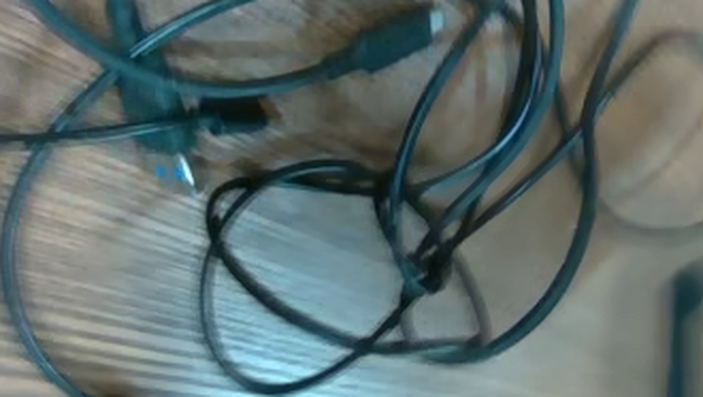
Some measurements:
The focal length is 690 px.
> Tell me the distance between the camera and the surface at [629, 178].
Somewhere near 28.4 centimeters.
> Give me the range from the camera to the surface at [480, 129].
The camera is 23.4 centimeters from the surface at [480, 129].
> What's the camera-distance offset of the surface at [386, 255] beyond the surface at [352, 80]?
3.9 centimeters farther.
> Depth-wise, which is further back, the surface at [292, 129] or the surface at [9, 71]?
The surface at [292, 129].
> How much is the distance from the surface at [433, 259] to the surface at [9, 71]?
They're about 14.8 centimeters apart.
> camera to the surface at [433, 259] distance pls
25.3 centimeters or so.
